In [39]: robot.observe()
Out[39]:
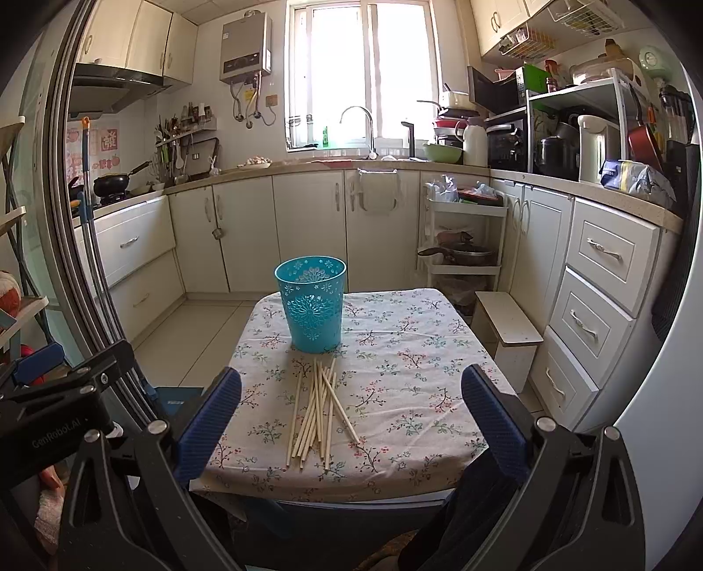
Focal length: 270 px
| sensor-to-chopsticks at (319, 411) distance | 14.5 in |
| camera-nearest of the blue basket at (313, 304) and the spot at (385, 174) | the blue basket at (313, 304) |
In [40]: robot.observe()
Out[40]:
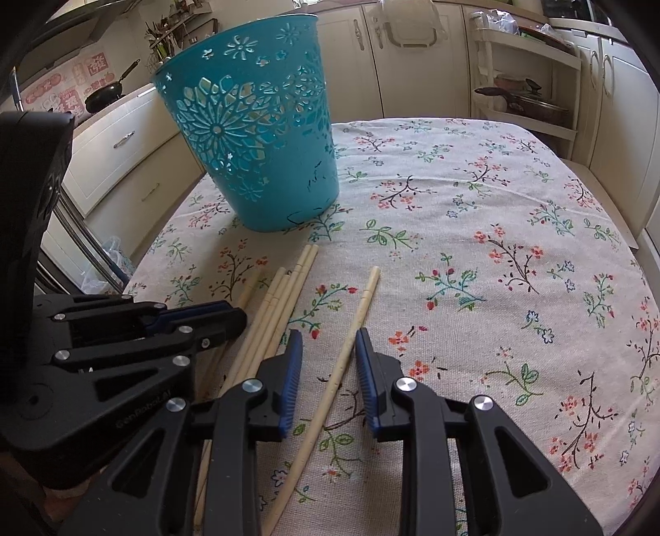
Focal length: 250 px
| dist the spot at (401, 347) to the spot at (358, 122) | 12.9 in |
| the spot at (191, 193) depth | 11.7 in |
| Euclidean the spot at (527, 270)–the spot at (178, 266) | 10.9 in |
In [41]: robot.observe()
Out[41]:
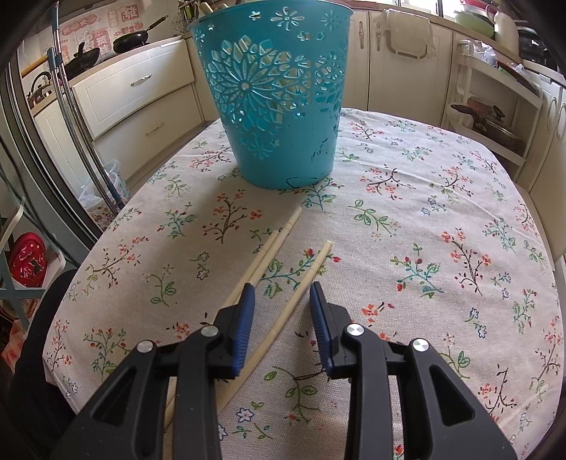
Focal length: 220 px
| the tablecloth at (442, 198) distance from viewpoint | 6.6 in |
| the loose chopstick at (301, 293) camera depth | 5.1 in |
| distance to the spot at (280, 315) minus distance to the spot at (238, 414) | 1.5 in |
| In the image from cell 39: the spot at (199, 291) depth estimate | 61.7 in |
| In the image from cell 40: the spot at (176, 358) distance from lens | 3.2 in |
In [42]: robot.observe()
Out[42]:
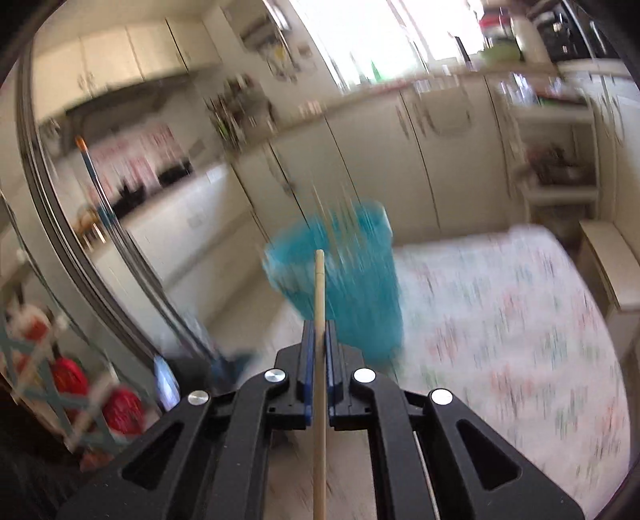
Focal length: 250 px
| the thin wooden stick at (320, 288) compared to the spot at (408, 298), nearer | the thin wooden stick at (320, 288) |
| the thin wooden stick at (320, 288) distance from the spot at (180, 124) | 85.0 in |
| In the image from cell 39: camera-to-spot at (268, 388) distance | 16.6 in |
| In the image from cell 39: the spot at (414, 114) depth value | 59.6 in |
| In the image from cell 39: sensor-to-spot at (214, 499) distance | 10.6 in |
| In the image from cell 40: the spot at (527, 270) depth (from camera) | 5.0 in |
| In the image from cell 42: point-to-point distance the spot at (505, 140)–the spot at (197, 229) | 59.2 in |
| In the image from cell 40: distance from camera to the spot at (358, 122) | 12.6 in |
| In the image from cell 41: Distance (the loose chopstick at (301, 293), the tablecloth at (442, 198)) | 6.5 in |
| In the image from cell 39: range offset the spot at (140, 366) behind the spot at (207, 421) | 36.8 in |
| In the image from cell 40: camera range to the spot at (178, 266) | 8.1 in |
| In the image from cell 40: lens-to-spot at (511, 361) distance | 3.8 in |
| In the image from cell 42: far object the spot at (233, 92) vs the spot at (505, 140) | the spot at (233, 92) |
